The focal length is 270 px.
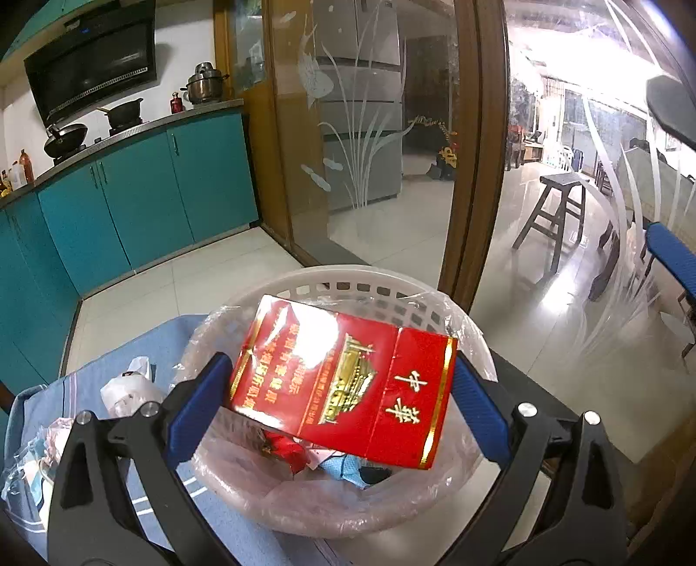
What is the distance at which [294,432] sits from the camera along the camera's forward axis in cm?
9.1

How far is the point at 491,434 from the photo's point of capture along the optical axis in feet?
0.220

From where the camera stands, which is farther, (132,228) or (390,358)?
(132,228)

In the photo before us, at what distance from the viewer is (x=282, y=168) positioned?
42.66 inches

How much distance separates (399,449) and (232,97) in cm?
202.7

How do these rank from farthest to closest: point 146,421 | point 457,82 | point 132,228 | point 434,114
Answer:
point 132,228 > point 434,114 > point 457,82 > point 146,421

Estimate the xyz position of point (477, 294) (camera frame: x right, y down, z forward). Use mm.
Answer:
(301, 32, 517)

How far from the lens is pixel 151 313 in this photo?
996 millimetres

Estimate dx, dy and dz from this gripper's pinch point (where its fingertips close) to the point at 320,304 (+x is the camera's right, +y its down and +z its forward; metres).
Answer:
(-0.020, -0.005, 0.188)

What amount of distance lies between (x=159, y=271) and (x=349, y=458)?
1420mm

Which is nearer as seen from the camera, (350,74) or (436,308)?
(436,308)

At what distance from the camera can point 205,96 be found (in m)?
1.269

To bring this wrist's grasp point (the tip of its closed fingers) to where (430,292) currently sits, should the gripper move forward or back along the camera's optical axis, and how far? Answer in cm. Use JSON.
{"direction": "forward", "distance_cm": 14.7}

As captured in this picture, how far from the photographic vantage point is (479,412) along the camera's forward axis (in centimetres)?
7.8

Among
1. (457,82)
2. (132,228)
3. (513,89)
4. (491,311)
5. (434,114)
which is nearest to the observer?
(513,89)

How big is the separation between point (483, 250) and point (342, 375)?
44.9 centimetres

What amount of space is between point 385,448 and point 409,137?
556mm

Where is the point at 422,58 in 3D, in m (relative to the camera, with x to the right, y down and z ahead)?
(0.162, -0.423, 0.360)

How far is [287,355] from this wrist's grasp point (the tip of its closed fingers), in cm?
3.1

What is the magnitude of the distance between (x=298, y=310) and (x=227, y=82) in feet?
6.509

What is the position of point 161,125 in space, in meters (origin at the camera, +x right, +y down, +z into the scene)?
(-0.887, -0.778, 0.964)

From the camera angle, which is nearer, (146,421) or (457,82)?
(146,421)

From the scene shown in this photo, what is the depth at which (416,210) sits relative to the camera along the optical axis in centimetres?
56.1

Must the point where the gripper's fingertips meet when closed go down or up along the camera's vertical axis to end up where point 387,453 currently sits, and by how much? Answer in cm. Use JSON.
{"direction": "down", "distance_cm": 3.0}

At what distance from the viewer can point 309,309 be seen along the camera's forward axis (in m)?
0.116

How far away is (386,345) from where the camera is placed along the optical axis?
105 mm

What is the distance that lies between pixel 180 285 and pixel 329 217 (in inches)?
32.35
